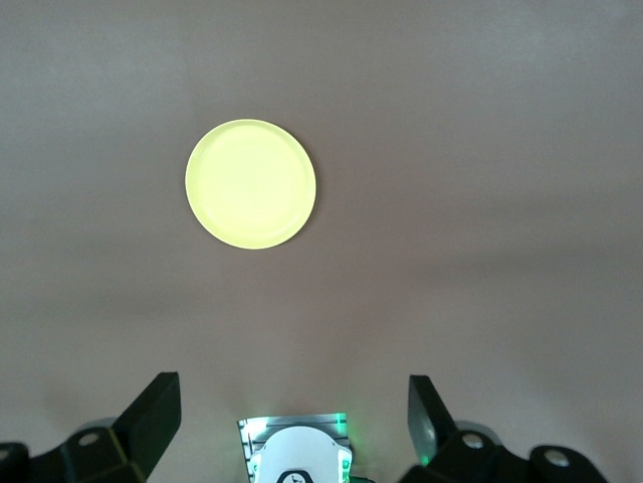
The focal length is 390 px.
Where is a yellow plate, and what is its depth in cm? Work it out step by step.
Pixel: (251, 188)
Opposite edges: (186, 184), (314, 184)
Size in the image = 314 − 186 = 128 px
Physical size ≈ 18.5 cm
Distance from the camera = focal length × physical size ÷ size in the image = 390 × 18.5 ÷ 128 = 56.4 cm
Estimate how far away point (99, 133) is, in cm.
54.8
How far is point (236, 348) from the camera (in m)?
0.656
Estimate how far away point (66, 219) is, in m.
0.587
